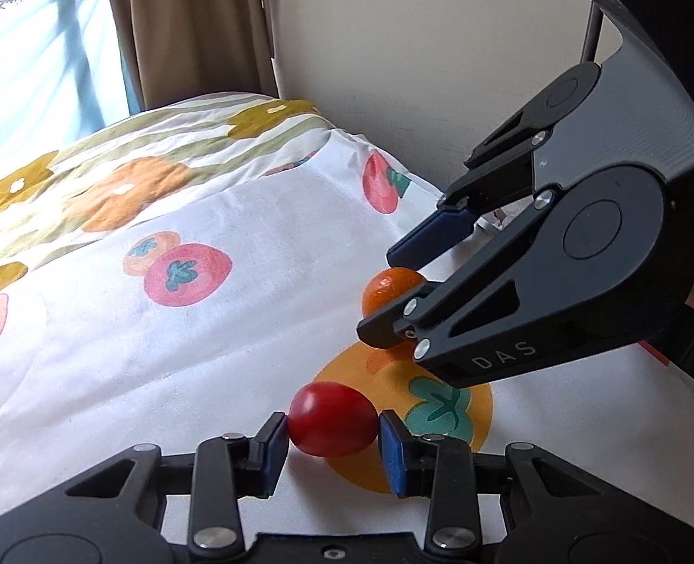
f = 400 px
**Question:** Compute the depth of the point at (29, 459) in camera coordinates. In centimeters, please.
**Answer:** 14.7 cm

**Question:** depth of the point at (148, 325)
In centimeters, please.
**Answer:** 21.6 cm

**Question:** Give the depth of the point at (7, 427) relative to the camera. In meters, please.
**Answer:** 0.160 m

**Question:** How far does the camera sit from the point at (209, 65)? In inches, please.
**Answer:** 48.7 in

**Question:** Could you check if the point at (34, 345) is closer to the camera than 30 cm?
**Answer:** yes

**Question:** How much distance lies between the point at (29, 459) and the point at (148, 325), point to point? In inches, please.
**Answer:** 4.2 in

